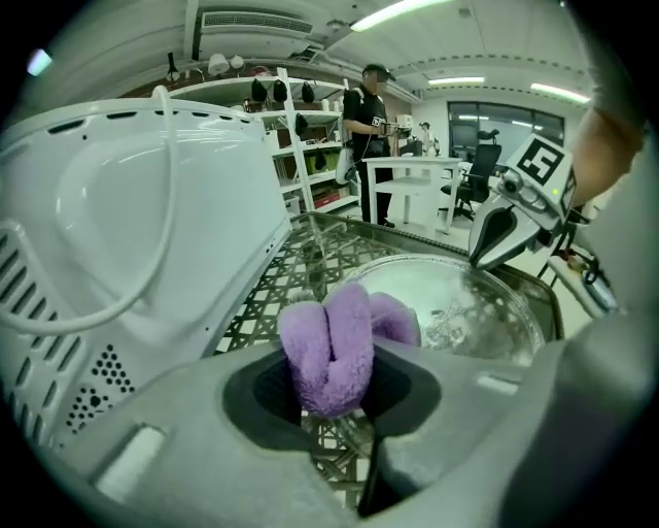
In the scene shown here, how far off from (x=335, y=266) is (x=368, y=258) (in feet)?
0.20

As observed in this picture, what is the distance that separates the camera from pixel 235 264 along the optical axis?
5.67 inches

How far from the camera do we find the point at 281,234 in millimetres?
300

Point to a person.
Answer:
(367, 123)

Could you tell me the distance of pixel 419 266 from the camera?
21.8cm

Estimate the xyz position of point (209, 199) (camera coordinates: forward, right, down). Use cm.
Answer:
(11.1, -10.4, -5.3)

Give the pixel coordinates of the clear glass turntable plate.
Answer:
[454, 300]

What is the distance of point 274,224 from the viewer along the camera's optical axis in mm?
225

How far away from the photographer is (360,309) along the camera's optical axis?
0.09 m

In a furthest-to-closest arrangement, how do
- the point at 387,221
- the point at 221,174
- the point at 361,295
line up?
the point at 387,221
the point at 221,174
the point at 361,295

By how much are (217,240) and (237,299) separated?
0.09m

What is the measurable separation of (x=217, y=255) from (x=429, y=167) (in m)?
1.10

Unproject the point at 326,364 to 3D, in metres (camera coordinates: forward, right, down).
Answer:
(0.072, -0.001, 0.054)

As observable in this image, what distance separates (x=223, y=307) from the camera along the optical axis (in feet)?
0.49

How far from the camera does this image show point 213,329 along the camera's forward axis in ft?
0.44

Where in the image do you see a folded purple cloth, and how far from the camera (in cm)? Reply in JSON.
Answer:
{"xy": [336, 350], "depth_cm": 7.5}

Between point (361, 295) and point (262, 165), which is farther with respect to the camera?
point (262, 165)

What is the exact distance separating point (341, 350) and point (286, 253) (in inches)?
11.21

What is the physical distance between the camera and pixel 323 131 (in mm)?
2138

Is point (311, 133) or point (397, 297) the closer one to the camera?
point (397, 297)
